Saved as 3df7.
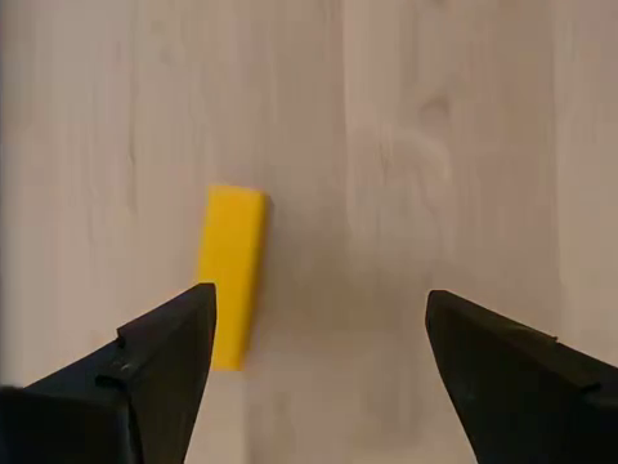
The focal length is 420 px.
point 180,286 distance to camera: 7.4 inches
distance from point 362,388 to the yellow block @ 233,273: 3.0 inches
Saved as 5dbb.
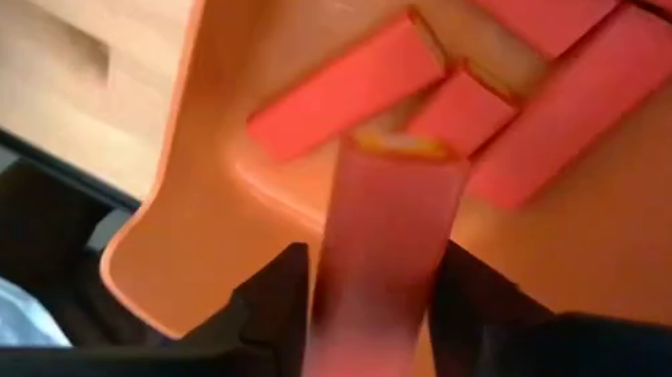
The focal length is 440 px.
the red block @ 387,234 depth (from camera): 3.3 inches
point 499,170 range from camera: 6.1 inches
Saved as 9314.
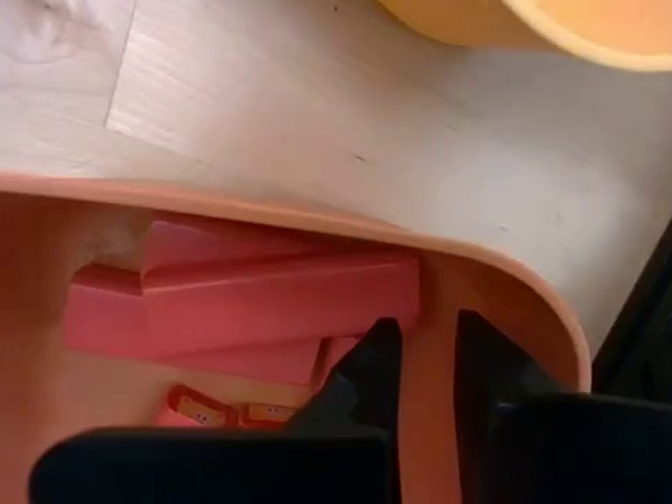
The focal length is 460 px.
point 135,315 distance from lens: 5.2 inches
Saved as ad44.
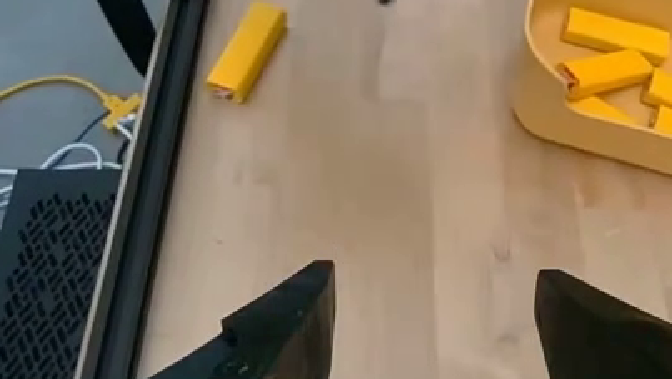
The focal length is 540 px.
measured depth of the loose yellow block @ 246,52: 14.5 inches
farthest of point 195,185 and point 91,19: point 91,19
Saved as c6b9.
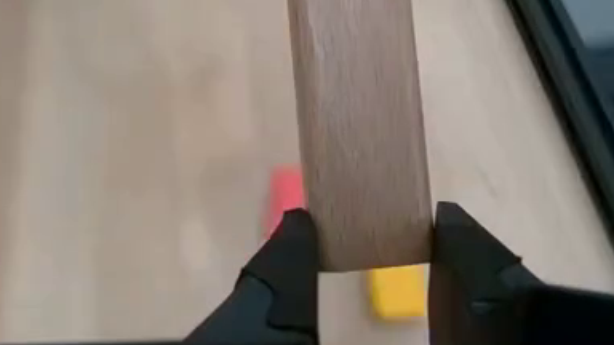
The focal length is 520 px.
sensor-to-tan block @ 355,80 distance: 4.0 inches
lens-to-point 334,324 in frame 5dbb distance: 3.7 inches
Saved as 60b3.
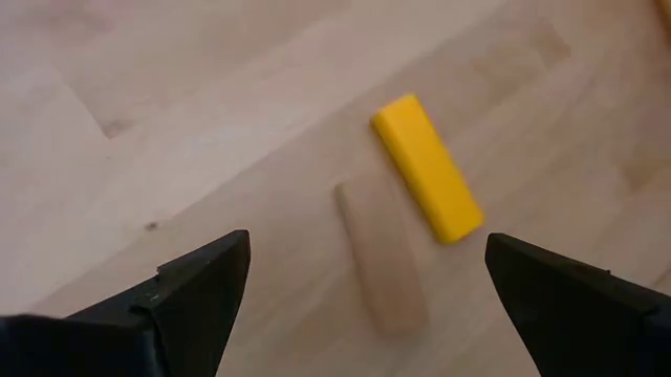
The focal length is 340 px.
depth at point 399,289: 6.9 inches
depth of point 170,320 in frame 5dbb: 6.4 inches
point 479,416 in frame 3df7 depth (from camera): 3.3 inches
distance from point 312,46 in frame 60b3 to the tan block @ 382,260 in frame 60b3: 4.7 inches
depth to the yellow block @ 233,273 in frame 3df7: 6.9 inches
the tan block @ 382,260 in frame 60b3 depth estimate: 6.9 inches
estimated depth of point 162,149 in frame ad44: 13.3 inches
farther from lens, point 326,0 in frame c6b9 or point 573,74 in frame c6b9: point 573,74 in frame c6b9
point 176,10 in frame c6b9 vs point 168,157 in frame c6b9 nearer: point 168,157 in frame c6b9
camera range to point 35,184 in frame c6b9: 11.0 inches
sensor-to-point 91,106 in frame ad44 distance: 53.9 inches
